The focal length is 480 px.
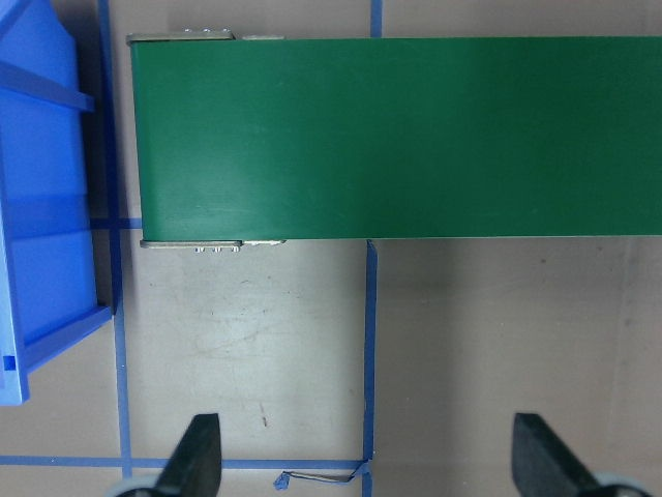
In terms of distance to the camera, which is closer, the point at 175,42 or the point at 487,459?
the point at 175,42

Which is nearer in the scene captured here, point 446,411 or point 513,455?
point 513,455

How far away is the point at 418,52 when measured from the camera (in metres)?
0.359

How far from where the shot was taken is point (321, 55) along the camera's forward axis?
360 mm

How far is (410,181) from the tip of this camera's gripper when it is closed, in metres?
0.243

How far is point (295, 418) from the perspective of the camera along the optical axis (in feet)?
1.542

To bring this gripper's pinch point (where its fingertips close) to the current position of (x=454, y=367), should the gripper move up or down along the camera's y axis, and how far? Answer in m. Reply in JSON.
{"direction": "down", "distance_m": 0.055}

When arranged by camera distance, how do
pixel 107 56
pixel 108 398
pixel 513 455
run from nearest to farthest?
pixel 513 455, pixel 107 56, pixel 108 398

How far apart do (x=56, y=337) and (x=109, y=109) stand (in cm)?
20.4

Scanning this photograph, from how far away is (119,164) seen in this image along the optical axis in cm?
43.7

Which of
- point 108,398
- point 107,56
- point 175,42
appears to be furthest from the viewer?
point 108,398

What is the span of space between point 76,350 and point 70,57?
26.7cm

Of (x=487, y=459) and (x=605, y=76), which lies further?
(x=487, y=459)

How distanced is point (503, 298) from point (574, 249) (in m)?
0.080

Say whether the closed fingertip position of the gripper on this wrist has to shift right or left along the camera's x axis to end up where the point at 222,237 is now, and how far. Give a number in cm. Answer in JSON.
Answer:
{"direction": "left", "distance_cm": 9.9}

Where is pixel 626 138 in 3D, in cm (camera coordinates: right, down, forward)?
(22.6, -8.7, 36.9)

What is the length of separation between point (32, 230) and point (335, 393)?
0.967ft

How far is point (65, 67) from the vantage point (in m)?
0.398

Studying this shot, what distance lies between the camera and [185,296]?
454 millimetres

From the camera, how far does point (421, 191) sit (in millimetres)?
372

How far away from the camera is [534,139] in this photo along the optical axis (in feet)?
1.210

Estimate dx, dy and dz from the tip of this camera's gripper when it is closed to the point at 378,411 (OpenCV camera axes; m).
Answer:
(0.031, 0.100, 0.309)

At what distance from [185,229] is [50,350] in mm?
132

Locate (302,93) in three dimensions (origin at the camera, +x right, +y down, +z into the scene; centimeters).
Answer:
(-2.4, -11.9, 36.4)

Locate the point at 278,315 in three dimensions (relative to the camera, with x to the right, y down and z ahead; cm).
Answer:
(-5.2, 6.2, 45.7)

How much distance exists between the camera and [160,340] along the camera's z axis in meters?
0.460

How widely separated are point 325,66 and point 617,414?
1.401 feet
